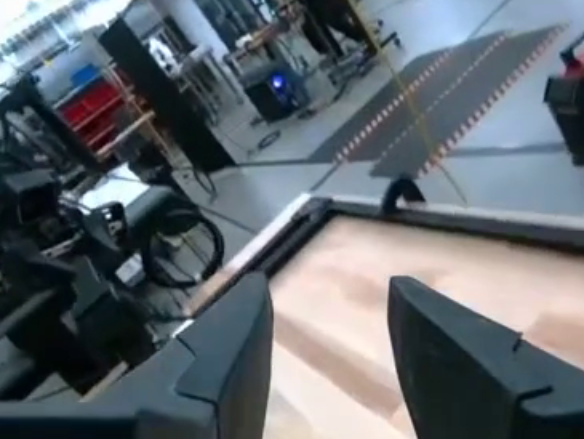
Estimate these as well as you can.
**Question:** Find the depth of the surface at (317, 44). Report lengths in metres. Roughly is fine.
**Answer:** 4.5

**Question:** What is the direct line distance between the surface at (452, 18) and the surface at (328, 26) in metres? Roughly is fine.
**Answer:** 1.0

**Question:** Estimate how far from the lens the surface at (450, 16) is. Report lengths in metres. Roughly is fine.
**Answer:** 4.2

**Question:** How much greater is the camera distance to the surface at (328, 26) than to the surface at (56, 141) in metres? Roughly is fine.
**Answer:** 2.9

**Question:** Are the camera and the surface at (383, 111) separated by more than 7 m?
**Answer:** Nope.

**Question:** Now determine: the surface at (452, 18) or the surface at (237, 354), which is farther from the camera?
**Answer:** surface at (452, 18)

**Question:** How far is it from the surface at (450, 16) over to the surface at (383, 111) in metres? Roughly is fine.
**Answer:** 1.2

